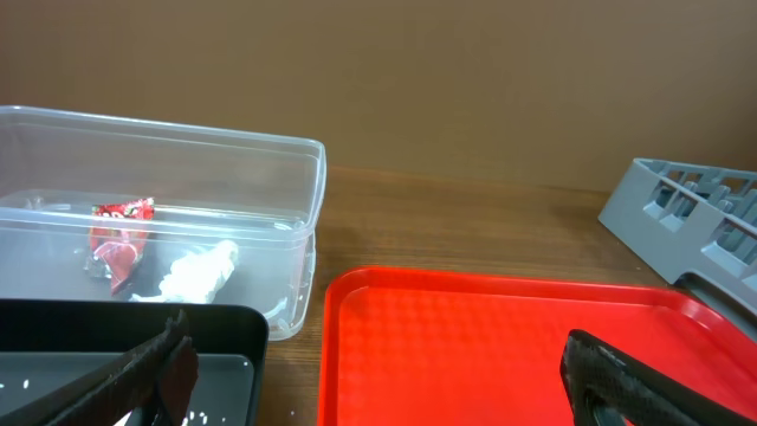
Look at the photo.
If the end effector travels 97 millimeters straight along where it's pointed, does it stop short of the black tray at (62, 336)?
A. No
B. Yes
B
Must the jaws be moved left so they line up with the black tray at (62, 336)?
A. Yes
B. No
A
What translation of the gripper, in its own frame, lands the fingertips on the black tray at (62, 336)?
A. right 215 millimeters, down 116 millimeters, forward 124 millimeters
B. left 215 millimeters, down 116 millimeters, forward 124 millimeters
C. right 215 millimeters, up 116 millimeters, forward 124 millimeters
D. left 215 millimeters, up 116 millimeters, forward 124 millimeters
B
